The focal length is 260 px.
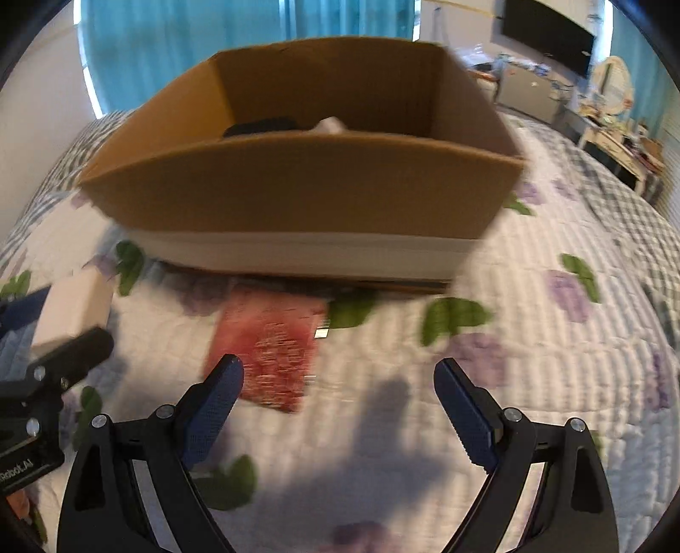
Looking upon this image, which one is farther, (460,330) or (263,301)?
(263,301)

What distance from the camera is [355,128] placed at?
23.6 centimetres

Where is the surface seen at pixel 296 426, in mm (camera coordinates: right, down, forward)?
(-24, 78, 129)

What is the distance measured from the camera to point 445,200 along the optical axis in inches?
3.28

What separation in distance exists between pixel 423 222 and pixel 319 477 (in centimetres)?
13.3

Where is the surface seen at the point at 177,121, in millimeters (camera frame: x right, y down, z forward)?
(-130, -132, 149)

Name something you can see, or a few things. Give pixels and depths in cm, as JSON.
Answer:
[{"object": "box", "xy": [297, 191], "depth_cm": 8.6}]

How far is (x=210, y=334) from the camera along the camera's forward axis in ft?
0.513

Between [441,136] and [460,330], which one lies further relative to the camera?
[441,136]

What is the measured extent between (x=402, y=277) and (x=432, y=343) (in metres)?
0.044

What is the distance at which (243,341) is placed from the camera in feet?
0.493

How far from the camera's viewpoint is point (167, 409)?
6.6cm

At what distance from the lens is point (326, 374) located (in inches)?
5.63

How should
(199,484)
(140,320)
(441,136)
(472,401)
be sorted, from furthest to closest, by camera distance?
1. (441,136)
2. (140,320)
3. (199,484)
4. (472,401)

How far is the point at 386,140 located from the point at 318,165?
0.022 meters

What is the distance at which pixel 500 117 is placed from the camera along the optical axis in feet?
0.274

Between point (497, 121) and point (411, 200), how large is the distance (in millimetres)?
65

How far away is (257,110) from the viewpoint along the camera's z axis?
8.59 inches
